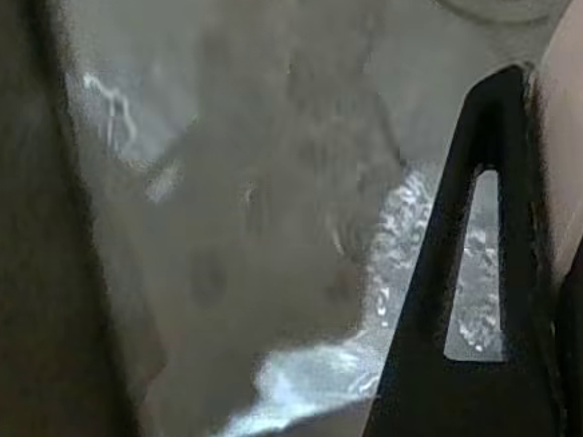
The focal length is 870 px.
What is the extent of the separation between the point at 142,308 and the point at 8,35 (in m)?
0.132

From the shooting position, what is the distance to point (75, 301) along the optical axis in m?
0.373

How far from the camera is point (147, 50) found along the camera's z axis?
430mm

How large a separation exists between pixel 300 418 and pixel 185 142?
0.456 feet

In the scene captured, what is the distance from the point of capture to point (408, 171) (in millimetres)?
425

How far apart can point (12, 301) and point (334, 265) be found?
161 mm

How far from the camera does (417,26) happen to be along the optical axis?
1.418ft

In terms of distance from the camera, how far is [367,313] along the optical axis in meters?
0.416

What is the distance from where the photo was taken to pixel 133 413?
41.0 cm

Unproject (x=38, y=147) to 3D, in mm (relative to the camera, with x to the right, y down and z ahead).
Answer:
(-100, -30, 375)

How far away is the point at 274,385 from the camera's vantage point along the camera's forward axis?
1.357ft

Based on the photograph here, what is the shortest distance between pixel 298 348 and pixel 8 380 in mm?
159

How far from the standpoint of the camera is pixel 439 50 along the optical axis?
1.413ft

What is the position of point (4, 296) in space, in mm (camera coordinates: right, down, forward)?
(-88, 23, 297)

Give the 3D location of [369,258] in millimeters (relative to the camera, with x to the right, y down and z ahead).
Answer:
(39, 19, 420)

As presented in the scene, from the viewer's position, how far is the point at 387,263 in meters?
0.419
